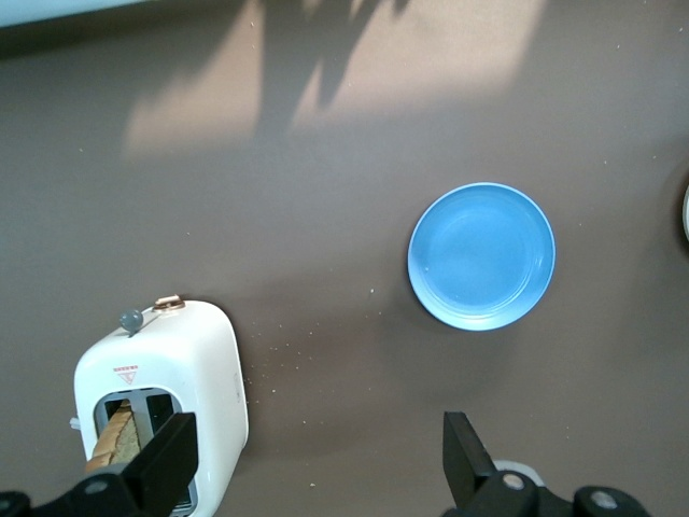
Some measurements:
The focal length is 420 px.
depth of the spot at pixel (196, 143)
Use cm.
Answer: 53.8cm.
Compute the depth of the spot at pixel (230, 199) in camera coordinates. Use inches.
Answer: Depth: 21.6in.
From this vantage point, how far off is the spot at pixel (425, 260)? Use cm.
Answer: The spot at pixel (425, 260) sits about 56.5cm away.
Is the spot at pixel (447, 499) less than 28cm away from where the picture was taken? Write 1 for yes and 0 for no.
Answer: 0
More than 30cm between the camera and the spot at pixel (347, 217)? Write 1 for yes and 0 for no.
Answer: 1
